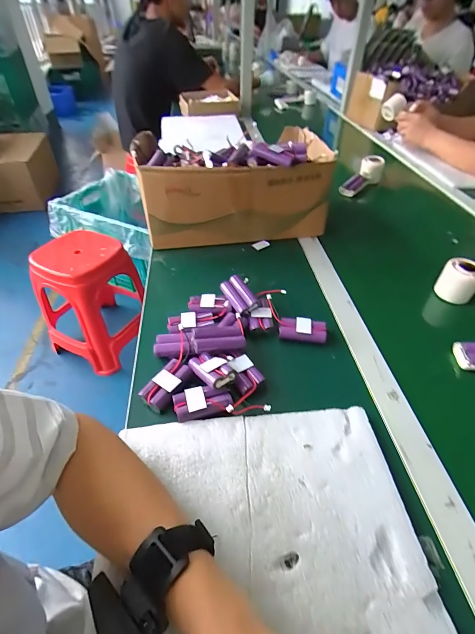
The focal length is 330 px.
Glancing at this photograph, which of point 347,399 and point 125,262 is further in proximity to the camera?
point 125,262

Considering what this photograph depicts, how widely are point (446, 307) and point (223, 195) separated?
17.03 inches

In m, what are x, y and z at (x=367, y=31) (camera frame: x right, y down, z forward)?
(0.498, -1.095, 1.284)

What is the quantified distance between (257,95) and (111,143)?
3.105 ft

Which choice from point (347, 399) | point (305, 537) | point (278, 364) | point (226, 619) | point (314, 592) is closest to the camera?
point (226, 619)

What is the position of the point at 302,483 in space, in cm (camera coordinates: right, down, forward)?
(6.4, 16.4, 33.0)

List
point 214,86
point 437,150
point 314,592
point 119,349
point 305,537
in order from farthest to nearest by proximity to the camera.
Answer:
point 214,86 > point 119,349 > point 437,150 > point 305,537 > point 314,592

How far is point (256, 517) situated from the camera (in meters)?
0.309

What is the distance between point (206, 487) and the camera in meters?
0.328

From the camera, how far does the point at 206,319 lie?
496 mm

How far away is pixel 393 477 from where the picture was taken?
341 mm

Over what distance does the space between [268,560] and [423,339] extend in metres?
0.502

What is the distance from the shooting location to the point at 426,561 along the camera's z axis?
0.937ft

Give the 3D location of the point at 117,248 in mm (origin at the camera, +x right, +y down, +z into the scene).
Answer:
(-438, -249, 1219)

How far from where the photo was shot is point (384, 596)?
269mm

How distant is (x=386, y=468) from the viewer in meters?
0.344

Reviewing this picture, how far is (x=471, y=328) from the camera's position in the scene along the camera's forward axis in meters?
0.572

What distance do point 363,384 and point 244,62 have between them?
145.5 centimetres

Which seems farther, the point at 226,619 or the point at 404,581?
the point at 404,581

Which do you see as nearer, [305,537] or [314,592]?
[314,592]

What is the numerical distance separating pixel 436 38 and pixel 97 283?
198.8 cm

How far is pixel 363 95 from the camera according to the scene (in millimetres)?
1288

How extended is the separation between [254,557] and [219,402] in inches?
6.09
